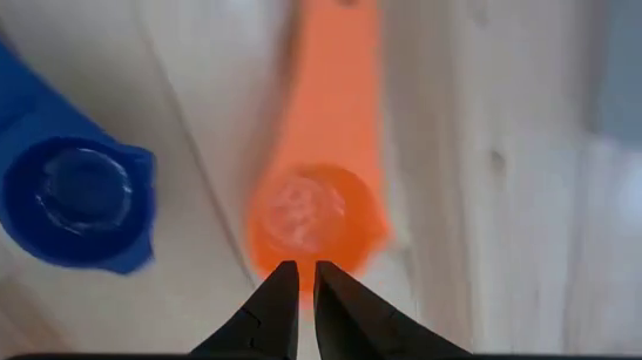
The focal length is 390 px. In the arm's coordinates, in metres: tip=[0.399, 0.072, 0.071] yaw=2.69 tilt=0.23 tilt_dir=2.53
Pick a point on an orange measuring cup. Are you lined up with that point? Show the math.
Orange measuring cup: pixel (317, 216)
Spot straight below the gripper: (265, 204)
Error right in the picture ~ 0.023 m
Error up in the picture ~ -0.006 m
Picture right, in the arm's axes = (cos(yaw), sin(yaw)) = (cos(2.69), sin(2.69)) = (-0.900, 0.436)
Picture up, in the arm's axes = (-sin(yaw), cos(yaw)) = (-0.436, -0.900)
Move = error right * picture right + error up * picture up = 0.023 * (-0.900, 0.436) + (-0.006) * (-0.436, -0.900) = (-0.018, 0.015) m
Goal = tip + move = (0.399, 0.072) + (-0.018, 0.015) = (0.381, 0.087) m
Length of the move = sqrt((-0.018)**2 + 0.015**2) = 0.023 m
Lined up (within 0.02 m)? 0.023 >= 0.02, so no
